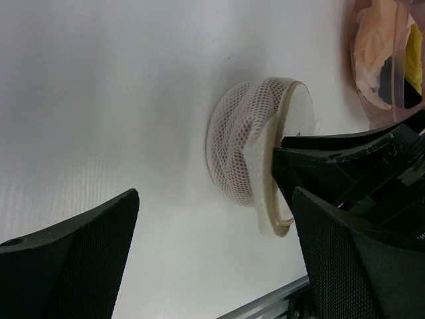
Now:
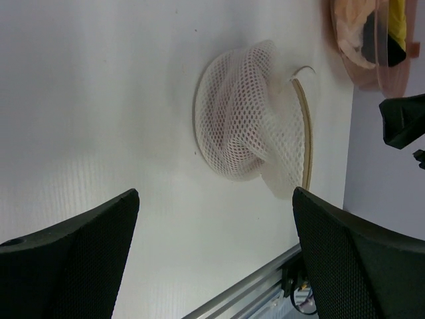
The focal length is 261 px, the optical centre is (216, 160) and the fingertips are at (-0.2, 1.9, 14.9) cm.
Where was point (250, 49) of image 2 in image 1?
[266, 79]
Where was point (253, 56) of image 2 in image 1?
[267, 84]
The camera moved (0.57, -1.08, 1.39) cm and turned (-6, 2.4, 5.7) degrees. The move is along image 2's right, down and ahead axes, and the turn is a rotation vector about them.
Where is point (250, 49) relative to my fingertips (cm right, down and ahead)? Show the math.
In image 1: (266, 79)
Lens distortion: small
With the camera's turn undone = (266, 79) rotated by (6, -2.4, -5.7) degrees = (247, 44)
Disparity in y = 44 - 49 = -5 px, too small to triangulate
Depth by eye ≈ 27.1 cm
Right of the camera = (x - centre x) × depth / focal length = (250 - 216) × 27.1 / 261 = 3.5 cm
Down from the camera = (y - centre y) × depth / focal length = (49 - 160) × 27.1 / 261 = -11.5 cm
From the fingertips = (right, down, depth) - fingertips = (3.5, -11.5, 27.1) - (-0.2, 1.9, 14.9) = (3.7, -13.4, 12.2) cm
Would the fingertips close on that exact spot? no
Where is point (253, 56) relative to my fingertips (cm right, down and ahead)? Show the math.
In image 1: (267, 84)
Lens distortion: small
With the camera's turn undone = (267, 84) rotated by (6, -2.4, -5.7) degrees = (248, 50)
Disparity in y = 50 - 56 = -6 px, too small to triangulate
Depth by eye ≈ 26.8 cm
Right of the camera = (x - centre x) × depth / focal length = (253 - 216) × 26.8 / 261 = 3.8 cm
Down from the camera = (y - centre y) × depth / focal length = (56 - 160) × 26.8 / 261 = -10.7 cm
From the fingertips = (right, down, depth) - fingertips = (3.8, -10.7, 26.8) - (-0.2, 1.9, 14.9) = (4.0, -12.6, 11.9) cm
Would the fingertips close on that exact spot? no
